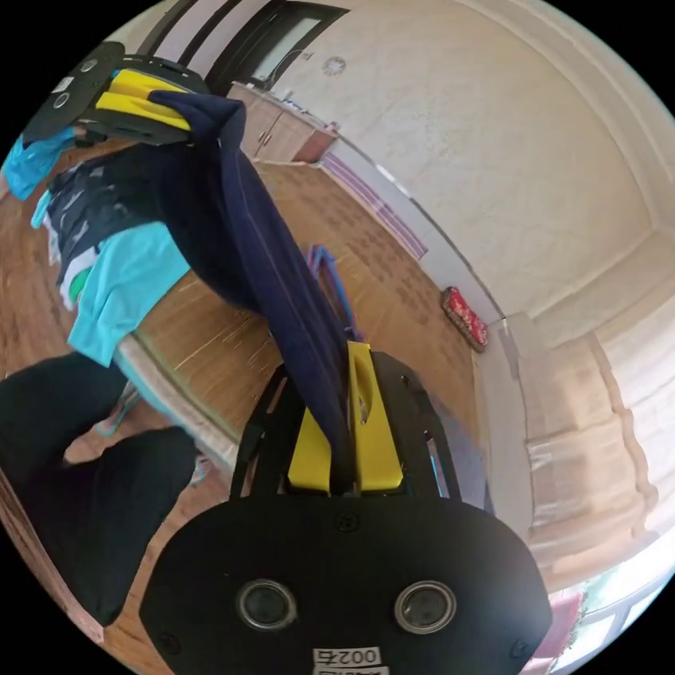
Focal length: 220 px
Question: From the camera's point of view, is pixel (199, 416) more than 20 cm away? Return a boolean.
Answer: True

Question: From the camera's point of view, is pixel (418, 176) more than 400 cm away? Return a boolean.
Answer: False

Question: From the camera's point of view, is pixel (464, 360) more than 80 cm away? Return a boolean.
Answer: True

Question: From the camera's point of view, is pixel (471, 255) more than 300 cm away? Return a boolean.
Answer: False

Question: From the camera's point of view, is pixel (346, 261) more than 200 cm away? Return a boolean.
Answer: False

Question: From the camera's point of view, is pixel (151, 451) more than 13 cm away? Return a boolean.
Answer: True

